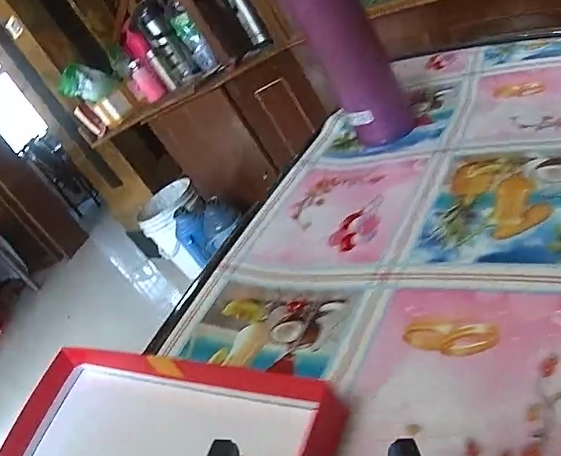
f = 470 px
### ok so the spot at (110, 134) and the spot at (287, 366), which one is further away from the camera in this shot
spot at (110, 134)

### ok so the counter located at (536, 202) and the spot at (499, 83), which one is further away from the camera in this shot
spot at (499, 83)

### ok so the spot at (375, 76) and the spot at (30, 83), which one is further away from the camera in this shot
spot at (30, 83)

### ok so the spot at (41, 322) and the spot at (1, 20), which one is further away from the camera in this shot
spot at (41, 322)

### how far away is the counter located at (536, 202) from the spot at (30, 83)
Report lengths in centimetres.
227.8

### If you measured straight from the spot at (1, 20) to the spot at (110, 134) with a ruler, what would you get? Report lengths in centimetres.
83.2

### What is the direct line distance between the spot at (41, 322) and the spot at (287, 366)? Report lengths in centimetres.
310.1

